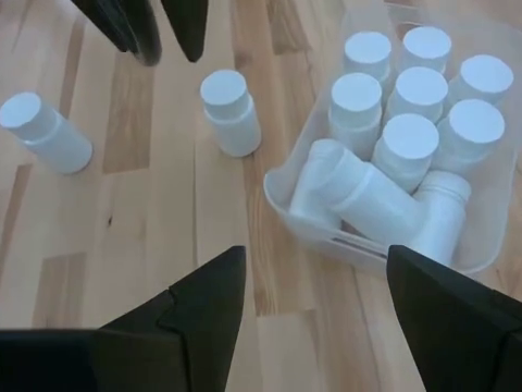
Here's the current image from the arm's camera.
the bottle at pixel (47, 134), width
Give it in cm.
approx. 3.9 centimeters
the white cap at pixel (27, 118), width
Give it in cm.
approx. 4.0 centimeters
